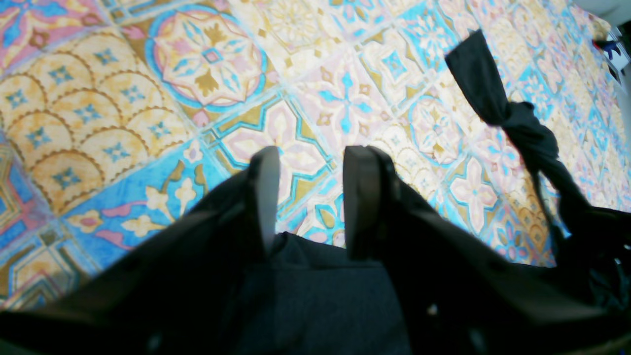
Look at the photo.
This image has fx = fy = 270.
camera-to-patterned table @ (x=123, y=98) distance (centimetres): 18
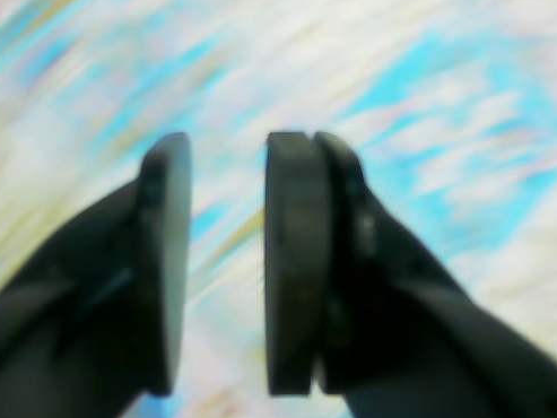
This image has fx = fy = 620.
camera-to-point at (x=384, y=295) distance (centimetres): 9
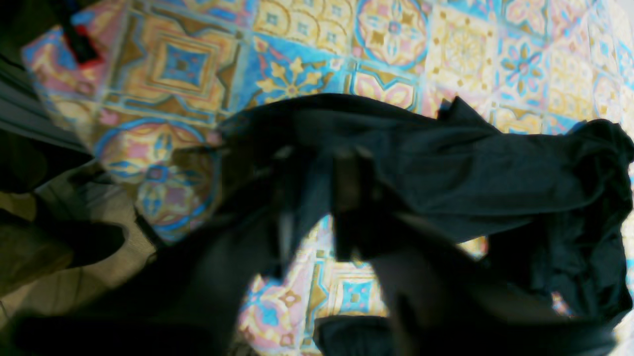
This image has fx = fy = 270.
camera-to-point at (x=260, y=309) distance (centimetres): 22
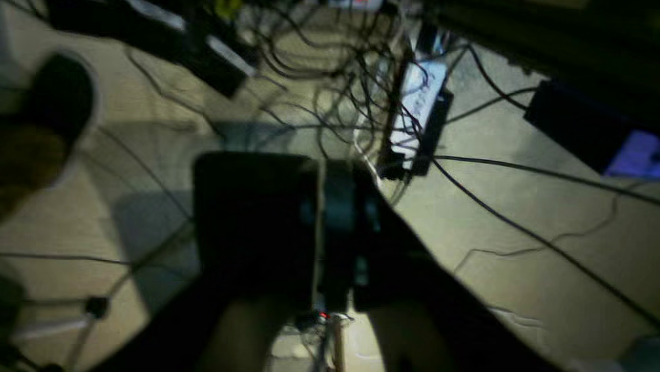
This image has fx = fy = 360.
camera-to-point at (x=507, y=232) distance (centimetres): 77
